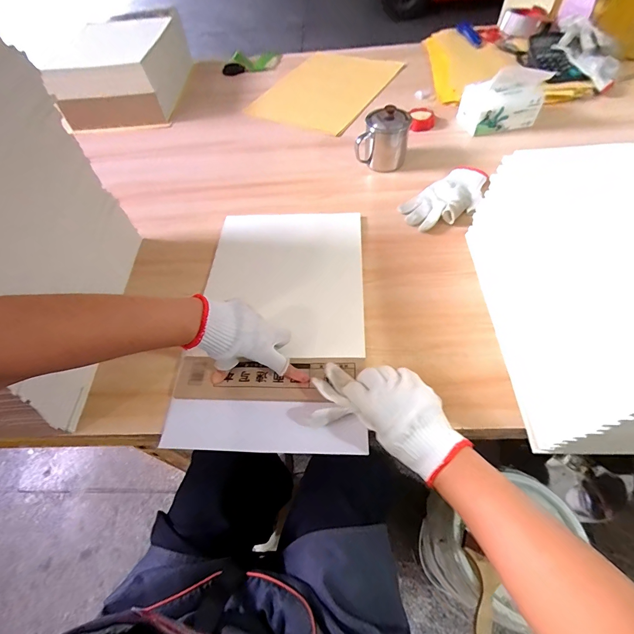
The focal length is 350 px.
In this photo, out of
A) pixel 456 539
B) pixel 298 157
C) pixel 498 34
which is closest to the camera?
pixel 456 539

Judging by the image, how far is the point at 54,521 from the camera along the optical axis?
45.61 inches

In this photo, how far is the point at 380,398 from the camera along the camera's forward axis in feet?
1.259

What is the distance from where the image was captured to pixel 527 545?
273mm

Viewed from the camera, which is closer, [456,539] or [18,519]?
[456,539]

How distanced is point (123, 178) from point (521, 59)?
1.054 metres

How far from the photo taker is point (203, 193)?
0.733 m

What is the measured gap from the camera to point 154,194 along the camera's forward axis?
0.754 metres

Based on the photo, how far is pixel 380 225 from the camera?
0.645 metres

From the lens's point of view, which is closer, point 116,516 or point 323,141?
point 323,141

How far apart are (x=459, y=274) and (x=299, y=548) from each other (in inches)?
18.80

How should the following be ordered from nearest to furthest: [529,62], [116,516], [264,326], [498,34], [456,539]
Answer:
[264,326] → [456,539] → [529,62] → [498,34] → [116,516]

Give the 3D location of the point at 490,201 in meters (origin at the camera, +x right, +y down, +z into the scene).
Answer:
(0.274, -0.182, 0.547)

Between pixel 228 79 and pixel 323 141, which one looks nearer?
pixel 323 141

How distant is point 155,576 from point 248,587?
0.124 meters

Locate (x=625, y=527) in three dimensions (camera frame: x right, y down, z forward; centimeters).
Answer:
(91.0, 62.3, 102.2)

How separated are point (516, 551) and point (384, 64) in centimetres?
113.7

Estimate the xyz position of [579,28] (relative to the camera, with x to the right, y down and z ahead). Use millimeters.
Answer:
(629, -691, 828)

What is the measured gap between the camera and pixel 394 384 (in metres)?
0.392

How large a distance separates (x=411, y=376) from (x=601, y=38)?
100.3 cm

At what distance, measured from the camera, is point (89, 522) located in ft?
3.779

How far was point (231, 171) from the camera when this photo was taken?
755 mm

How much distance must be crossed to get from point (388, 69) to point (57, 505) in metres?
1.727
